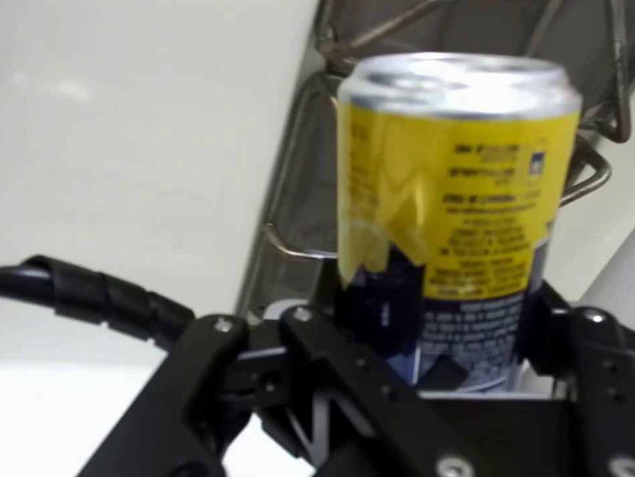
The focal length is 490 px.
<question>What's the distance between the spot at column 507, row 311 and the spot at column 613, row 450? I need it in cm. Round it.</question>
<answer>I'd say 5 centimetres.</answer>
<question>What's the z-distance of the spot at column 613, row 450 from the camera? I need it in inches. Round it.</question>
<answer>Looks like 3 inches.</answer>
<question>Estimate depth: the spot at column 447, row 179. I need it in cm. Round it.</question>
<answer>Looks like 10 centimetres.</answer>
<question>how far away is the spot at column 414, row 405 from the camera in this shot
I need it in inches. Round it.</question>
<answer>It's 3 inches away.</answer>
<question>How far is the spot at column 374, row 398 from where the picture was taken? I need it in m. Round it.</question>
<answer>Close to 0.08 metres.</answer>
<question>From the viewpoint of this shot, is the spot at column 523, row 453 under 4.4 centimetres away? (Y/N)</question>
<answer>N.</answer>
